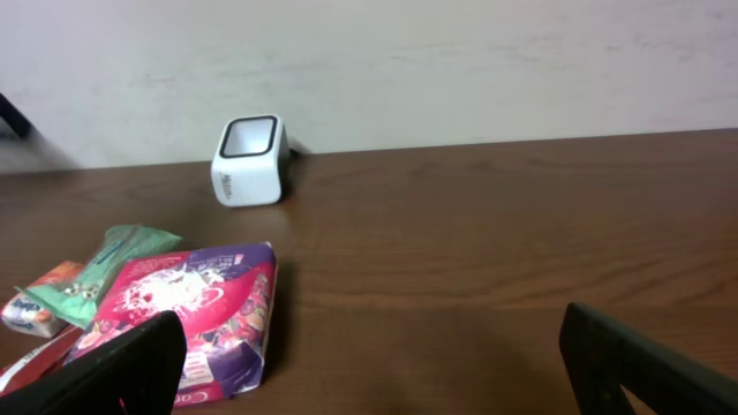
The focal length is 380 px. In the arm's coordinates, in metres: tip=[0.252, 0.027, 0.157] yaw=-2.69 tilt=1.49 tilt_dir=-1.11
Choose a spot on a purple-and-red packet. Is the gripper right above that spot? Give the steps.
Purple-and-red packet: pixel (211, 283)
Going straight down, the gripper lands: below the image
Error right in the image ≈ -0.127 m
Error up in the image ≈ 0.147 m
Image right, in the arm's axes = (cos(yaw), sin(yaw)) = (cos(-2.69), sin(-2.69)) = (-0.900, -0.436)
Image up, in the arm's axes = (-sin(yaw), cos(yaw)) = (0.436, -0.900)
Move = error right × image right + error up × image up = -0.127 × (-0.900, -0.436) + 0.147 × (0.436, -0.900) = (0.178, -0.077) m
New position = tip + move = (0.252, 0.027) + (0.178, -0.077) = (0.430, -0.050) m
Distance to move = √(0.178² + (-0.077)²) = 0.194 m
Lined up (within 0.02 m)? 0.194 ≥ 0.02, so no
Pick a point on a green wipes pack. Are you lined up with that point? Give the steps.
Green wipes pack: pixel (70, 299)
Going straight down, the gripper lands: below the image
Error right in the image ≈ -0.248 m
Error up in the image ≈ 0.153 m
Image right, in the arm's axes = (cos(yaw), sin(yaw)) = (cos(-2.69), sin(-2.69)) = (-0.900, -0.436)
Image up, in the arm's axes = (-sin(yaw), cos(yaw)) = (0.436, -0.900)
Move = error right × image right + error up × image up = -0.248 × (-0.900, -0.436) + 0.153 × (0.436, -0.900) = (0.290, -0.030) m
New position = tip + move = (0.252, 0.027) + (0.290, -0.030) = (0.542, -0.003) m
Distance to move = √(0.290² + (-0.030)²) = 0.292 m
Lined up (within 0.02 m)? 0.292 ≥ 0.02, so no
